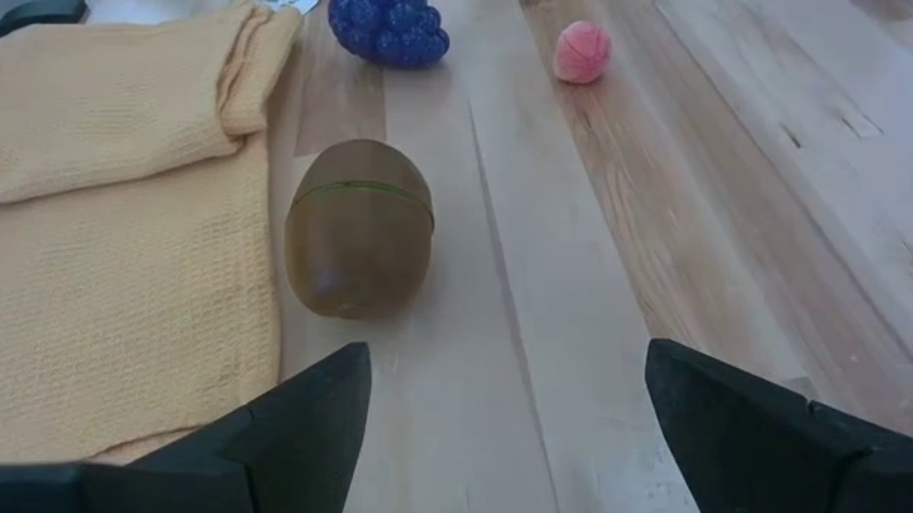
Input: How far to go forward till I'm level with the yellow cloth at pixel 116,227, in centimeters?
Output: 11.2
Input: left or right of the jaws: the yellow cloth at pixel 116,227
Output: left
